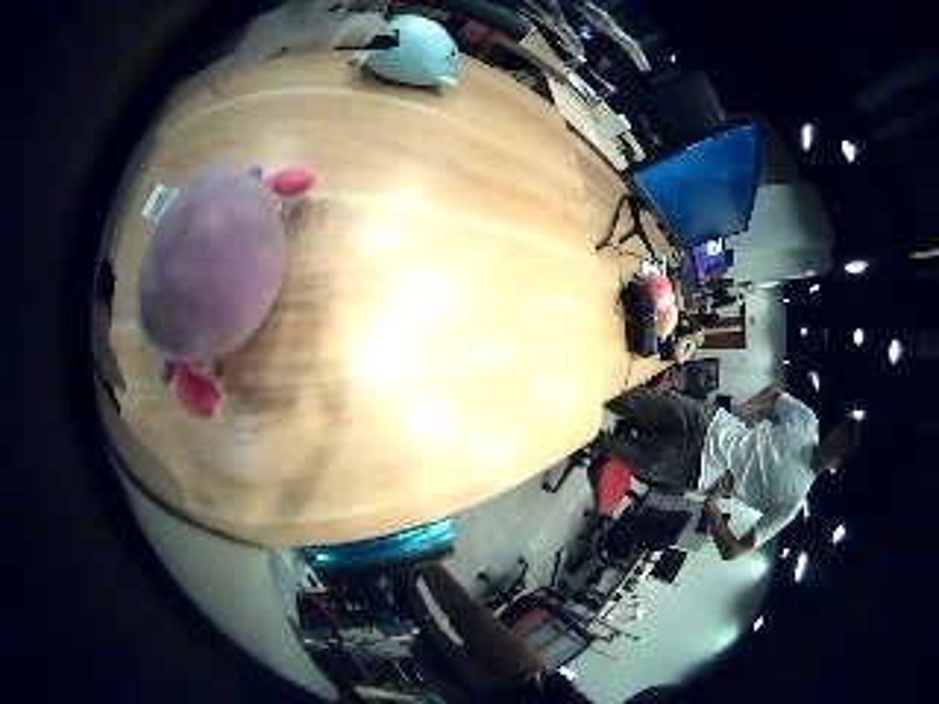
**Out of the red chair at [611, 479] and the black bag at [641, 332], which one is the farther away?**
The red chair.

